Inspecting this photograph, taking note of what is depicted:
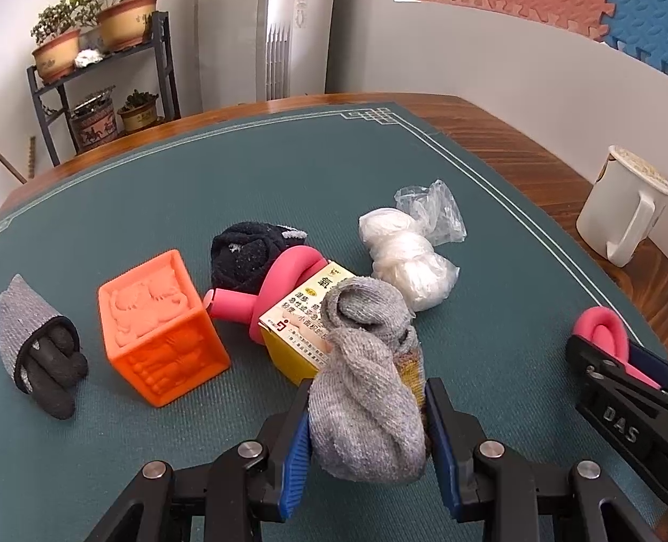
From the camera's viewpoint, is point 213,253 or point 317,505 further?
point 213,253

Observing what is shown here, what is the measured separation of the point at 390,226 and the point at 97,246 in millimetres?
262

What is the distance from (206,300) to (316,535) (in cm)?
12.4

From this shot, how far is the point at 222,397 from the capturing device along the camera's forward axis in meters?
0.16

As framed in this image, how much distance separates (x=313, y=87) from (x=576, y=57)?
996 millimetres

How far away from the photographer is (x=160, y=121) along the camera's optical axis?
47.00 inches

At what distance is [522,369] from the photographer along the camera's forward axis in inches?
6.65

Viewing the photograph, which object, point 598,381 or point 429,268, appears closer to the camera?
point 598,381

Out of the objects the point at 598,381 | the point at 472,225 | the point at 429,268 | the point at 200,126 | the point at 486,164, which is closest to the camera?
the point at 598,381

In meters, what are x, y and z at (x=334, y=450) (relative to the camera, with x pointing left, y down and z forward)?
(0.001, 0.052, 0.085)

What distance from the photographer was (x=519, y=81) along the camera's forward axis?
0.46 metres

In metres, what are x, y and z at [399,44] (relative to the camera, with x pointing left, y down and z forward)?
(-0.169, -0.670, 0.786)

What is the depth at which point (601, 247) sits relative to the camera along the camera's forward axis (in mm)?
247

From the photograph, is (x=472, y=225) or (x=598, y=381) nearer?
(x=598, y=381)

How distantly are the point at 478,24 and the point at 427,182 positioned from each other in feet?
1.66

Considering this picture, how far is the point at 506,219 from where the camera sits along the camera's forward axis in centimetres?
27.7

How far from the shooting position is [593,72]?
0.31 meters

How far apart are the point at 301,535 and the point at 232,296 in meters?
0.12

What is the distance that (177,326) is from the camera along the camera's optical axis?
135 millimetres

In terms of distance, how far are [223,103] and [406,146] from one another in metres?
1.06

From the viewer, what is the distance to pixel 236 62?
3.208ft

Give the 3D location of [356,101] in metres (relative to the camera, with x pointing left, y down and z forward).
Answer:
(-0.032, -0.297, 0.522)

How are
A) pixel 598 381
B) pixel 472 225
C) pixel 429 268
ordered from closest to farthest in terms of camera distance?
pixel 598 381
pixel 429 268
pixel 472 225
